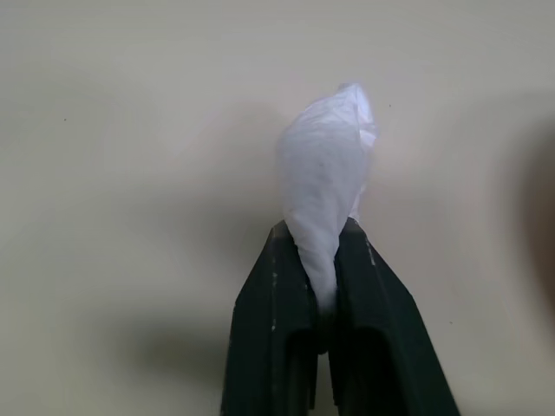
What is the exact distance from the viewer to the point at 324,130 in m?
0.083

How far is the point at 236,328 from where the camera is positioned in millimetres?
58

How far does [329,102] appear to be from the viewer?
3.67 inches

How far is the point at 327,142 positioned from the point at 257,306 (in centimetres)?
4.1

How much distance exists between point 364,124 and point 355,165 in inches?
1.12

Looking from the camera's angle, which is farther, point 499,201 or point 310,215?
point 499,201

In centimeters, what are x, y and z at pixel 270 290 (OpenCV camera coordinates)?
(-0.1, 1.5, 6.1)

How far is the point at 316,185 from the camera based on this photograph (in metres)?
0.073

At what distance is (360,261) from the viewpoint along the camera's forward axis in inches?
2.59

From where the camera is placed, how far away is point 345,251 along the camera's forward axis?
6.7cm

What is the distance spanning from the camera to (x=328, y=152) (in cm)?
7.7

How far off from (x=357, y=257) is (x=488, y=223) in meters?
0.087

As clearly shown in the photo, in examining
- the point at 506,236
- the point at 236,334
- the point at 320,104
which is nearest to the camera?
the point at 236,334

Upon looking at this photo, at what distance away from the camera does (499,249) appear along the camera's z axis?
120 mm

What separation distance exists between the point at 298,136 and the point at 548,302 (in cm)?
9.8

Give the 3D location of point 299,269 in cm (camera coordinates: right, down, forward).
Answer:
(0.5, 1.2, 6.5)

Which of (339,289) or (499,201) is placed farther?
(499,201)
